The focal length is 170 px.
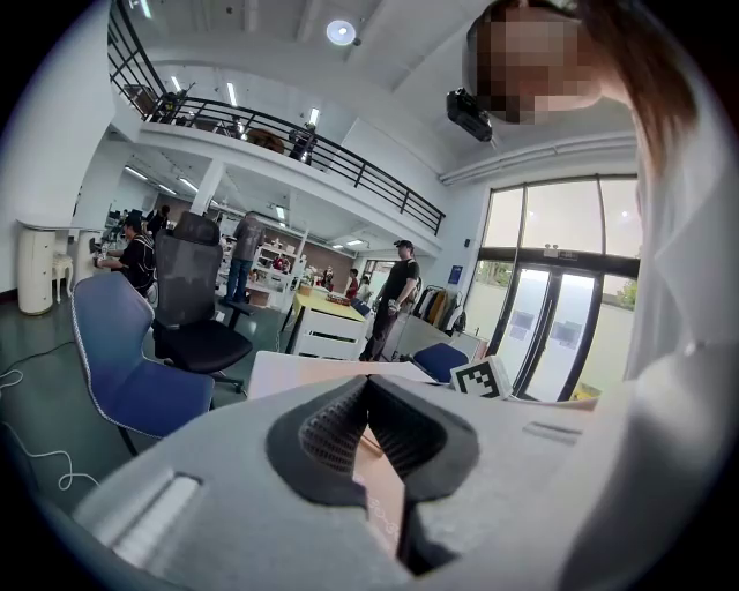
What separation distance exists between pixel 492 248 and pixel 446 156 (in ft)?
10.474

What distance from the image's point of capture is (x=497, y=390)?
0.192 meters

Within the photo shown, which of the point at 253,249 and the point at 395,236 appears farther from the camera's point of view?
the point at 395,236

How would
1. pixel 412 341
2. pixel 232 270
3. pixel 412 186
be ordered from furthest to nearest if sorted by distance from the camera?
pixel 412 186 > pixel 412 341 > pixel 232 270

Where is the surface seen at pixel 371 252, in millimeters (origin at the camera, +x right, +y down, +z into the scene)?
(110, -1458, 6415)

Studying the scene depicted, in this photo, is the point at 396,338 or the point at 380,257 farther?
the point at 380,257

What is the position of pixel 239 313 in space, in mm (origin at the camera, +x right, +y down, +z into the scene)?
(-908, 158, 1068)

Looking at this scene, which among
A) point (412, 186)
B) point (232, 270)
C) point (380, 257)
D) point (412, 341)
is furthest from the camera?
point (380, 257)

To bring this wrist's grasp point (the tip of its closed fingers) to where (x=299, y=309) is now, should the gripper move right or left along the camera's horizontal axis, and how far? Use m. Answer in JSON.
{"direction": "left", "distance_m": 0.592}

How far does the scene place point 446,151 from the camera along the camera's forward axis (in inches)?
161.69

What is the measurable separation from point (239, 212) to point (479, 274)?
202.56 inches

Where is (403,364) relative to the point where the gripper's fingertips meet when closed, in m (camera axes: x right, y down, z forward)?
(0.167, 0.309, 0.708)

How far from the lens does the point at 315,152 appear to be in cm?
298.7

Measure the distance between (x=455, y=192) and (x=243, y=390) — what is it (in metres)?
6.094

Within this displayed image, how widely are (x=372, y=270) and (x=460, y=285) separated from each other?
10.954 feet

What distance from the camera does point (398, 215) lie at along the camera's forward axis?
145.88 inches

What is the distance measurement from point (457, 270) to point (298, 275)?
18.309ft

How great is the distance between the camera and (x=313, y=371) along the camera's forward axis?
1.732 ft

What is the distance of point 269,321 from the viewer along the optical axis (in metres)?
2.712

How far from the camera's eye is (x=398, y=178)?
3970 mm

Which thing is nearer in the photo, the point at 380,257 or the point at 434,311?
the point at 434,311

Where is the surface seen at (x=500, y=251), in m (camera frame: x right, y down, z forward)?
(2.858, -0.869, 3.203)

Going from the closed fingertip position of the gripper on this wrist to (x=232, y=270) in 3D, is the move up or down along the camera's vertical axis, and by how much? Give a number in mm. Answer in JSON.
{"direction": "up", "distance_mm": 385}

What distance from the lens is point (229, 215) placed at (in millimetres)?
2661

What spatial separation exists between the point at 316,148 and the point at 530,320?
5.519 meters

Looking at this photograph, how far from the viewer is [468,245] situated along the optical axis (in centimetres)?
375.4

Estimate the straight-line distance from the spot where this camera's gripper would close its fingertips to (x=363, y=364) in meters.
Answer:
0.639
